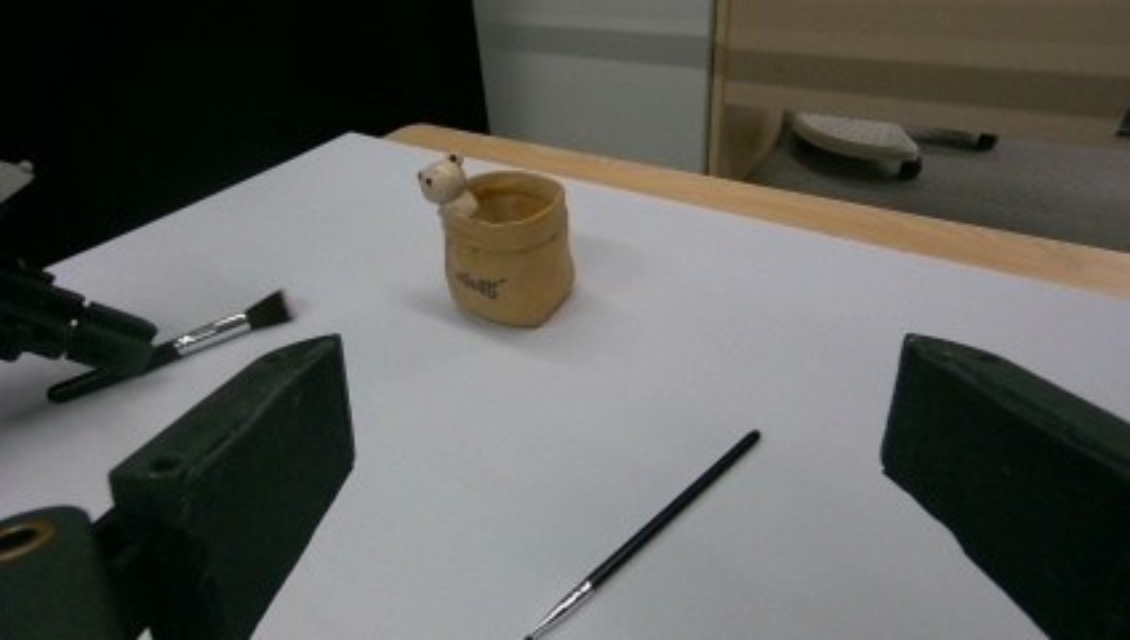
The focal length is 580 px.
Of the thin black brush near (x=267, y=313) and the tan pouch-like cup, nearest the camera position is the tan pouch-like cup.
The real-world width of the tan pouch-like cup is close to 3.0 inches.
